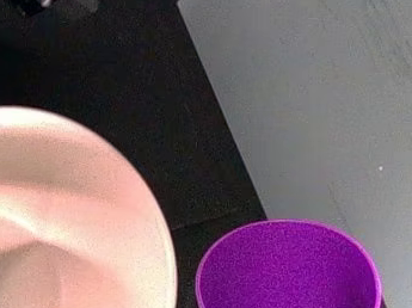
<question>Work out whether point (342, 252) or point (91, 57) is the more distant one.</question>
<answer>That would be point (91, 57).</answer>
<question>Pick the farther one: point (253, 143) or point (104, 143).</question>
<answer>Point (253, 143) lies farther out.</answer>
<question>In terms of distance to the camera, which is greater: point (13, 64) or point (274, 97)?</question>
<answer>It would be point (274, 97).</answer>
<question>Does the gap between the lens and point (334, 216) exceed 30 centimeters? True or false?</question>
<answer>True.</answer>
